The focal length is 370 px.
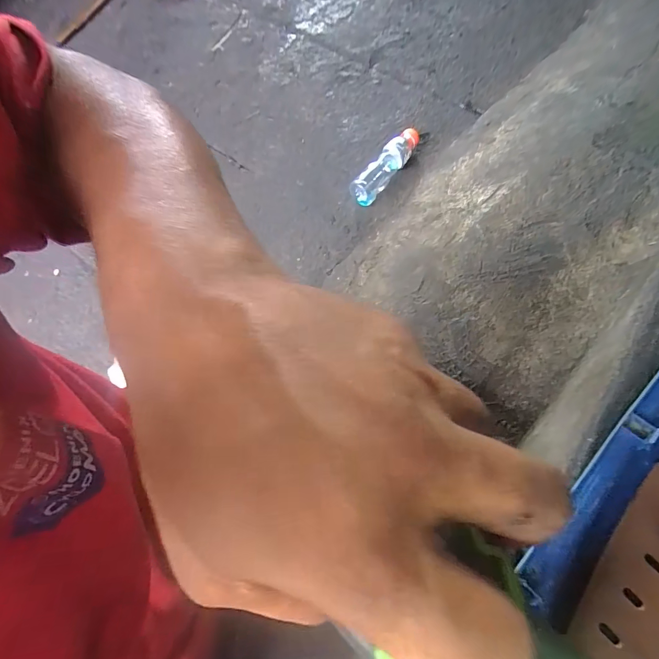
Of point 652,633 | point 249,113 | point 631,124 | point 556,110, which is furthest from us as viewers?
point 249,113

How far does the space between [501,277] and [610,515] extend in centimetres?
36.4

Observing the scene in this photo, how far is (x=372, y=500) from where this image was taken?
2.90 inches

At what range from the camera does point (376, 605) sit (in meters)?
0.07

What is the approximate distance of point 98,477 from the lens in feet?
0.70

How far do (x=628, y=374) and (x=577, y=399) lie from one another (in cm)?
6.9

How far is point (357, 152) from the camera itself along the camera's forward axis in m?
0.86

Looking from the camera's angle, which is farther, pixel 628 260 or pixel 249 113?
pixel 249 113

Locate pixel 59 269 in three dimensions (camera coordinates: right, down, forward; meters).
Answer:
(-0.595, -0.132, 0.814)

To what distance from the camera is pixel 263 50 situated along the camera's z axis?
38.37 inches

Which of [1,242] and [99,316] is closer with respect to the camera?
[1,242]

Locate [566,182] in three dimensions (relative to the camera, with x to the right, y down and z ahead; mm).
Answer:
(379, -236, 591)

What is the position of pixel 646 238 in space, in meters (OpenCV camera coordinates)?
(0.450, -0.129, 0.524)

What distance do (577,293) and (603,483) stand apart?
0.31 meters

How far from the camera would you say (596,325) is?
0.53 m

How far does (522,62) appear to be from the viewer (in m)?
0.83

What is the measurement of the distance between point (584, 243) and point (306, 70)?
0.77 meters

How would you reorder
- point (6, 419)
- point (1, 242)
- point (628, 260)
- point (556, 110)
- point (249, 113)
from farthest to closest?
point (249, 113) → point (556, 110) → point (628, 260) → point (1, 242) → point (6, 419)

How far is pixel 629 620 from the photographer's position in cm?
30.8

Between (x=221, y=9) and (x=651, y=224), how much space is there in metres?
1.13

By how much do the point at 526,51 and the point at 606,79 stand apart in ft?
0.76

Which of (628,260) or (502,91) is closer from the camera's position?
(628,260)

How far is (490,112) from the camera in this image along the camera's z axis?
2.564ft
